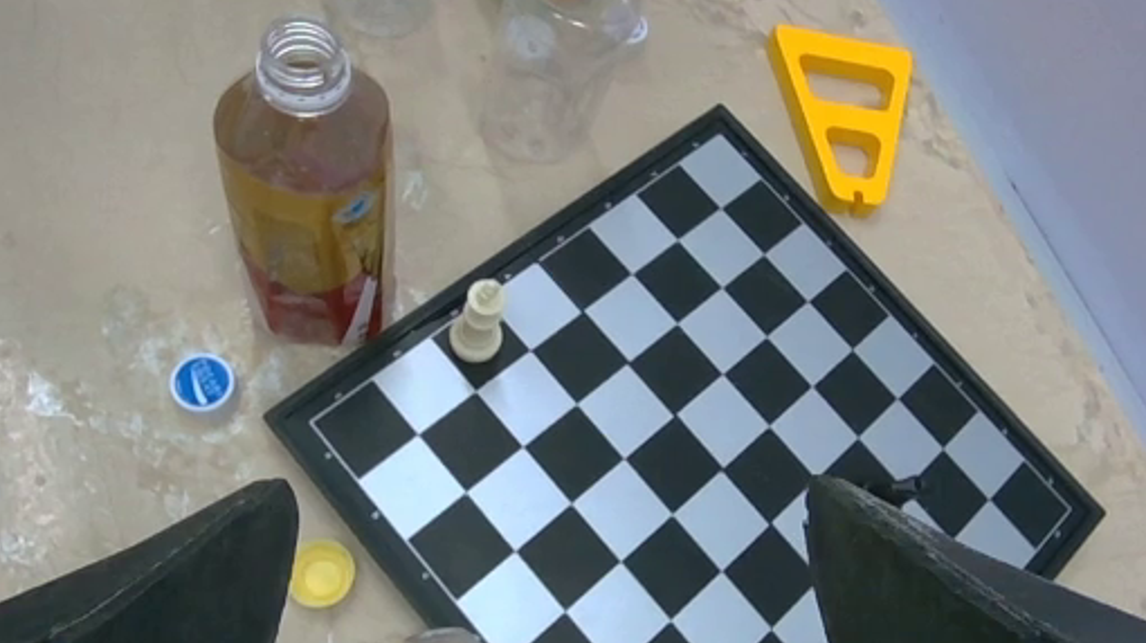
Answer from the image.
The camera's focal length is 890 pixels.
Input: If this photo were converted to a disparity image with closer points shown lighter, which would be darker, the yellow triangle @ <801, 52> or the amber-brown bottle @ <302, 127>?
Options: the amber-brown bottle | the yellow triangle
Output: the yellow triangle
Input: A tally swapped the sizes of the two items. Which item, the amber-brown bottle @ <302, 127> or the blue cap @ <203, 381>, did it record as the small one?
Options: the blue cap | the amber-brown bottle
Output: the amber-brown bottle
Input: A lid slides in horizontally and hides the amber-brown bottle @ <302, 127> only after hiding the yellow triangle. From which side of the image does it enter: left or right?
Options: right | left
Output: right
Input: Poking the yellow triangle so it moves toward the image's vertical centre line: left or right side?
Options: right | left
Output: right
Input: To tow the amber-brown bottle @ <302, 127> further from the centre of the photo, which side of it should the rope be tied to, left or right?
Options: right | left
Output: left
